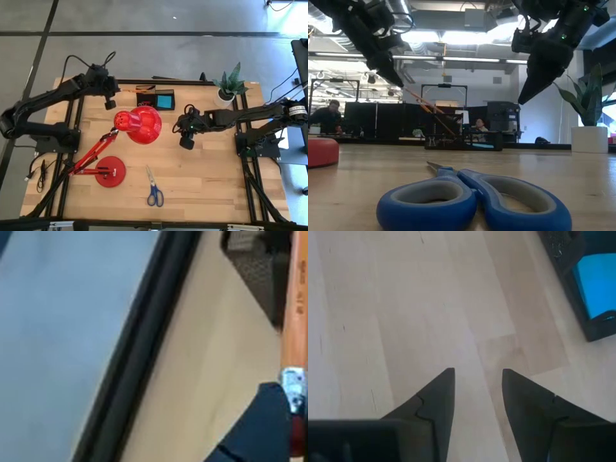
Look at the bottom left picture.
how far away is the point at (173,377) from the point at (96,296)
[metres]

1.22m.

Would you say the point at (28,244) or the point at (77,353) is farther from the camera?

The point at (28,244).

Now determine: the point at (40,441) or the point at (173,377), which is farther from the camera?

The point at (40,441).

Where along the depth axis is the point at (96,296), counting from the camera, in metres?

1.51m.

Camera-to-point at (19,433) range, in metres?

1.48m.

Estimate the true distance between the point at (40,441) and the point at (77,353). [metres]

0.26m.

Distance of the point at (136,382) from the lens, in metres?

0.32m.

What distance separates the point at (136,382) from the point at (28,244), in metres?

1.49m.

